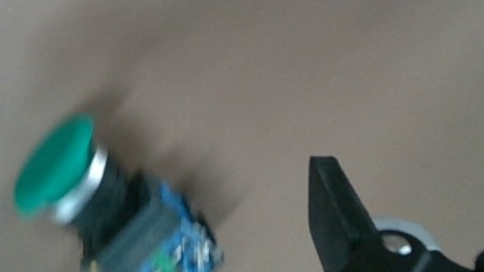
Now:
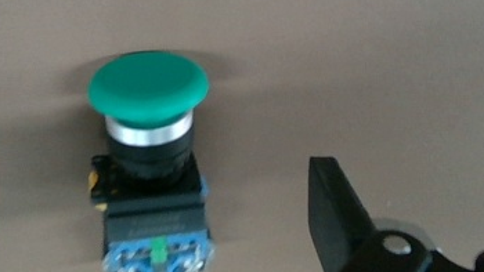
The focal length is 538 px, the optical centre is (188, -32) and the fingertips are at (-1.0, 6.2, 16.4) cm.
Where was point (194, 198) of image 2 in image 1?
[153, 207]
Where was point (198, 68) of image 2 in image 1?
[81, 119]
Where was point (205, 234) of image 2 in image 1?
[188, 222]
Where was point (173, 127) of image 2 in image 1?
[92, 172]
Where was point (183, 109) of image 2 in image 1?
[87, 148]
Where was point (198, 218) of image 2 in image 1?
[171, 218]
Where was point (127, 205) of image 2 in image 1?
[109, 252]
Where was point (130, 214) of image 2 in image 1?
[117, 258]
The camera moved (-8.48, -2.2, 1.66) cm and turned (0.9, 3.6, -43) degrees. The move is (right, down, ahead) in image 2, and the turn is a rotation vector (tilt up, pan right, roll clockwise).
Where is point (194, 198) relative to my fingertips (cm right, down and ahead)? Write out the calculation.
Same point in image 1: (153, 207)
Lens distortion: small
Corrected for the turn = (153, 207) rotated by (-0.9, -3.6, 43) degrees = (-39, 118)
Parallax in x = -39 − 194 = -233 px
Pixels from centre = -39 − 188 = -227 px
Depth = (focal length × move right − pixels from centre × move ahead) ÷ parallax = (538 × (-8.48) − (-227) × 1.66) ÷ (-233) = (-4562.24 − (-376.82)) ÷ (-233) = -4185.42 ÷ (-233) = 18.0 cm
Right of the camera = (x − centre x) × depth ÷ focal length = (194 − 188) × 18.0 ÷ 538 = 0.2 cm
Down from the camera = (y − centre y) × depth ÷ focal length = (198 − (-32)) × 18.0 ÷ 538 = 7.7 cm
From the fingertips = (right, down, depth) − fingertips = (0.2, 7.7, 18.0) − (-1.0, 6.2, 16.4) = (1.2, 1.5, 1.6) cm
Between the fingers? maybe
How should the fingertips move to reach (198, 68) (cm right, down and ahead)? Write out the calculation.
Same point in image 1: (81, 119)
Lens distortion: small
Corrected for the turn = (81, 119) rotated by (-0.9, -3.6, 43) degrees = (-32, 2)
Parallax in x = -32 − 198 = -230 px
Pixels from centre = -32 − 188 = -220 px
Depth = (focal length × move right − pixels from centre × move ahead) ÷ parallax = (538 × (-8.48) − (-220) × 1.66) ÷ (-230) = (-4562.24 − (-365.2)) ÷ (-230) = -4197.04 ÷ (-230) = 18.2 cm
Right of the camera = (x − centre x) × depth ÷ focal length = (198 − 188) × 18.2 ÷ 538 = 0.3 cm
Down from the camera = (y − centre y) × depth ÷ focal length = (68 − (-32)) × 18.2 ÷ 538 = 3.4 cm
From the fingertips = (right, down, depth) − fingertips = (0.3, 3.4, 18.2) − (-1.0, 6.2, 16.4) = (1.3, -2.8, 1.8) cm
Between the fingers? no
